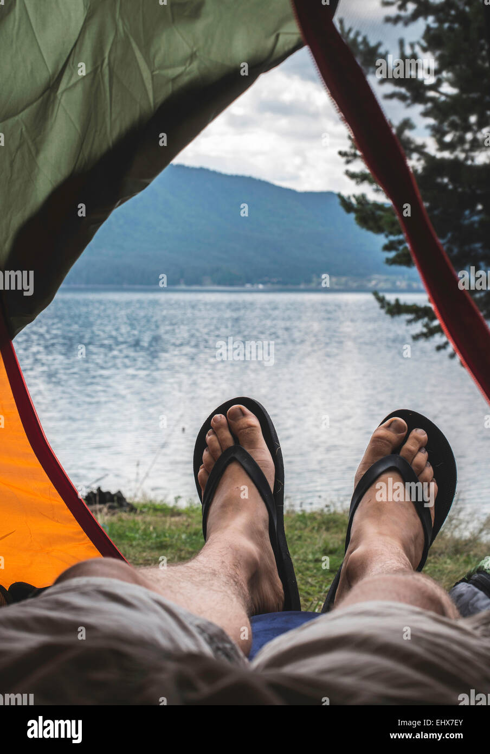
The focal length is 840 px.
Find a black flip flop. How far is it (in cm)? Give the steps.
Position in the image: (260, 485)
Edges: (222, 405), (299, 608)
Size in pixels = √((299 - 222)² + (608 - 405)²) = 217 px
Physical size ≈ 27.0 cm
Distance from the camera = focal length · physical size / size in pixels = 840 · 27.0 / 217 = 104.5 cm
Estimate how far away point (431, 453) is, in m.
1.074
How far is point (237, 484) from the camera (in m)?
1.031
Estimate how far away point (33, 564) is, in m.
0.965
